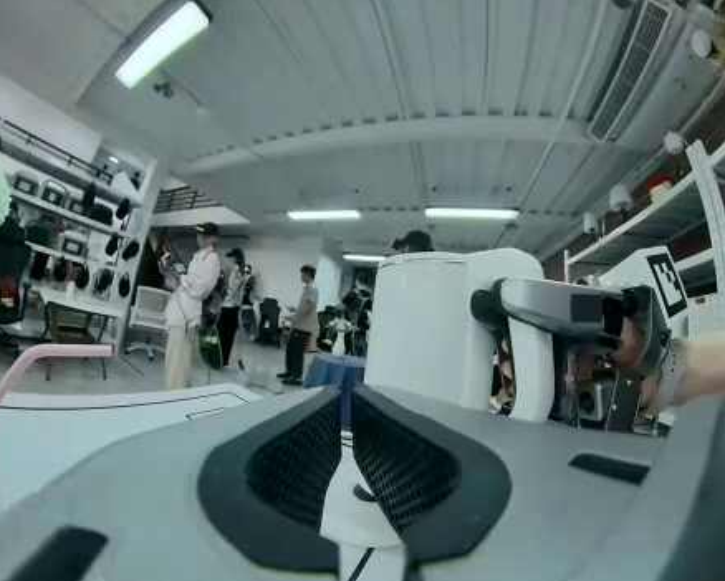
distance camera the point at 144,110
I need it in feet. 6.0 ft
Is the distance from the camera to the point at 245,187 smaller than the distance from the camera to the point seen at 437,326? no
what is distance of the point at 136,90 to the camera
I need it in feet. 5.0 ft
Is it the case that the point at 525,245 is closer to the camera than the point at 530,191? no
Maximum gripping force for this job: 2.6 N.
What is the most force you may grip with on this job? The maximum gripping force is 2.6 N.
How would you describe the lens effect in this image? Wide-angle, with fisheye distortion
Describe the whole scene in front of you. Your gripper's dark, textured fingers are at the bottom of the view, with a large white rounded container with a handle just beyond them. On the right, a hand reaches in with another gripper-like device that carries a black-and-white marker. Behind are several people standing in a large room with shelves along the sides and strip lights on the ceiling.
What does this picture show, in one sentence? It shows a wide-angle view from a gripper facing a white container with a handle, in a busy indoor workspace with people and shelving in the background.
